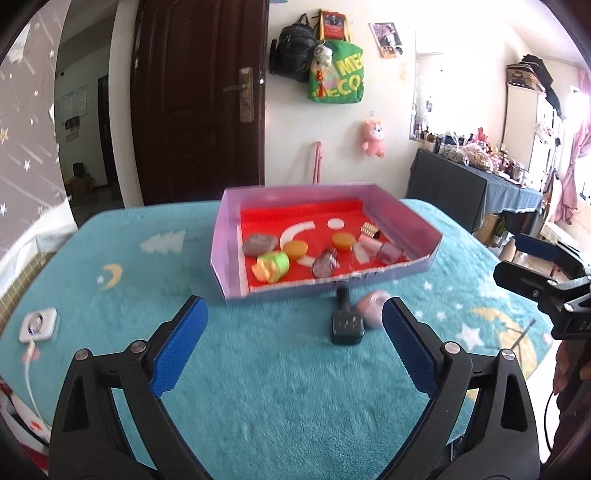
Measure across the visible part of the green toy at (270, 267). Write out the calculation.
Physical span ≈ 4.8 cm
Endpoints: (254, 276), (288, 258)
Span in pixels = √((288 − 254)² + (276 − 258)²) = 38 px
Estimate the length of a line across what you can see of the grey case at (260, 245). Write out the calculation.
Physical span ≈ 5.1 cm
Endpoints: (242, 245), (276, 245)
Span in pixels = 276 − 242 = 34 px
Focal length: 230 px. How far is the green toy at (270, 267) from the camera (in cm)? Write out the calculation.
Distance from the camera = focal length × physical span ÷ span in pixels = 230 × 4.8 ÷ 38 = 29.1 cm
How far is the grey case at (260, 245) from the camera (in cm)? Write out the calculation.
Distance from the camera = focal length × physical span ÷ span in pixels = 230 × 5.1 ÷ 34 = 34.5 cm
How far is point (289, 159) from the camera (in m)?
1.331
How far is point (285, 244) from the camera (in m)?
0.341
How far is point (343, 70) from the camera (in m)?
0.936
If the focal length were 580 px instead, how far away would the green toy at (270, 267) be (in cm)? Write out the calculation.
Distance from the camera = focal length × physical span ÷ span in pixels = 580 × 4.8 ÷ 38 = 73.3 cm
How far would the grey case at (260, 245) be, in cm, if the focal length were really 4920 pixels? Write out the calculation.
Distance from the camera = focal length × physical span ÷ span in pixels = 4920 × 5.1 ÷ 34 = 738.0 cm
